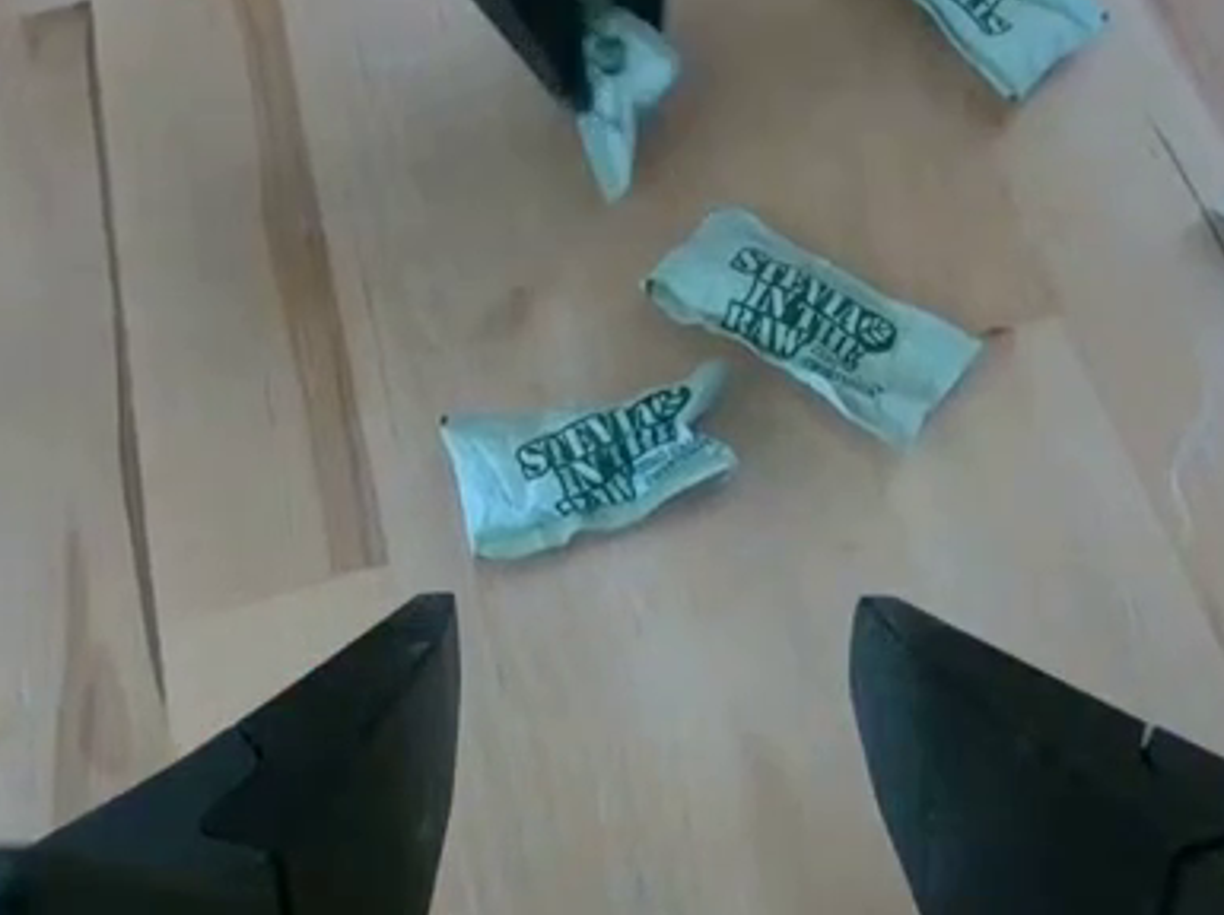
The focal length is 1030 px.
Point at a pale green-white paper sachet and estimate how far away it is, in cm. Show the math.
Pixel: (742, 287)
Opposite edges: (680, 247), (943, 396)
Apparent size = sqrt((943 - 680)^2 + (396 - 247)^2) = 302 px
True size: about 5.4 cm
Distance from the camera = focal length * true size / apparent size = 1030 * 5.4 / 302 = 18.4 cm
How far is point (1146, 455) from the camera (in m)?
0.179
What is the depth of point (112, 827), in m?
0.060
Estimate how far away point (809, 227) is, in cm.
20.1
